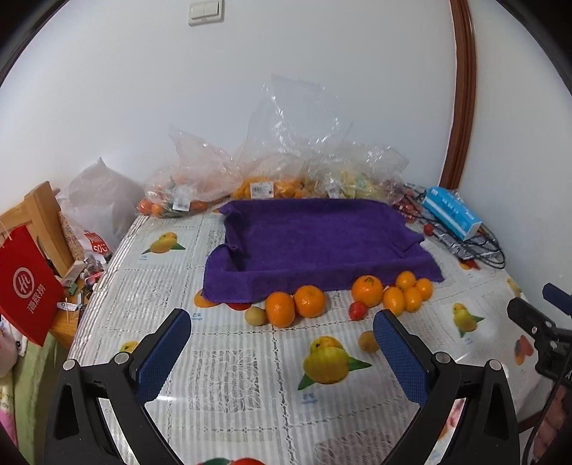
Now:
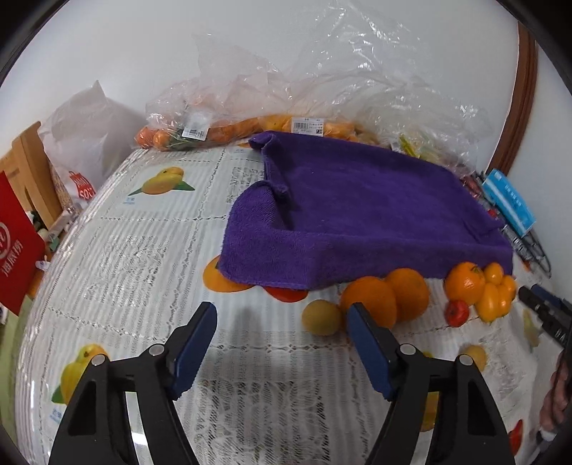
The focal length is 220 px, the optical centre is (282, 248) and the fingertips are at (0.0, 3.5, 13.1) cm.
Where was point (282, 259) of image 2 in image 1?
[234, 287]
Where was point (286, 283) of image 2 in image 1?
[238, 300]
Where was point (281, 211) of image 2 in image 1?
[235, 260]
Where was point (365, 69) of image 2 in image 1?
[284, 153]
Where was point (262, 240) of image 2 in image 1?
[222, 278]
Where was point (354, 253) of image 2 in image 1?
[275, 280]
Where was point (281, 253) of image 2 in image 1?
[233, 285]
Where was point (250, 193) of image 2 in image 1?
[215, 252]
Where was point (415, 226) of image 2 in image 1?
[335, 255]
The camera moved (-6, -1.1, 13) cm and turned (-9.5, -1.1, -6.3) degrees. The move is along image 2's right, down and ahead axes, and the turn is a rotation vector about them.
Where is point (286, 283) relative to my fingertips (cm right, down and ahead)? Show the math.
Same point in image 1: (238, 300)
Lens distortion: small
Without the rotation = (238, 300) rotated by (9.5, 1.1, 6.3) degrees = (240, 258)
Shift in x = 240 - 286 = -46 px
Pixels from centre = 240 - 282 = -42 px
Depth = (focal length * move right - pixels from centre * move ahead) / shift = (220 * (-6) - (-42) * 13) / (-46) = (-1320 - (-546)) / (-46) = -774 / (-46) = 16.8 cm
Right of the camera = (x - centre x) * depth / focal length = (286 - 282) * 16.8 / 220 = 0.3 cm
Down from the camera = (y - centre y) * depth / focal length = (283 - 248) * 16.8 / 220 = 2.7 cm
From the fingertips = (right, down, depth) - fingertips = (0.3, 2.7, 16.8) - (0.0, 3.5, 13.1) = (0.3, -0.8, 3.7) cm
Would the fingertips close on that exact spot? no
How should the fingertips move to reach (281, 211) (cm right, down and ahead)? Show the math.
Same point in image 1: (235, 260)
Lens distortion: small
Without the rotation = (235, 260) rotated by (9.5, 1.1, 6.3) degrees = (240, 218)
Shift in x = 240 - 281 = -41 px
Pixels from centre = 240 - 282 = -42 px
Depth = (focal length * move right - pixels from centre * move ahead) / shift = (220 * (-6) - (-42) * 13) / (-41) = (-1320 - (-546)) / (-41) = -774 / (-41) = 18.9 cm
Right of the camera = (x - centre x) * depth / focal length = (281 - 282) * 18.9 / 220 = -0.1 cm
Down from the camera = (y - centre y) * depth / focal length = (211 - 248) * 18.9 / 220 = -3.2 cm
From the fingertips = (right, down, depth) - fingertips = (-0.1, -3.2, 18.9) - (0.0, 3.5, 13.1) = (-0.1, -6.7, 5.8) cm
Would the fingertips close on that exact spot? no
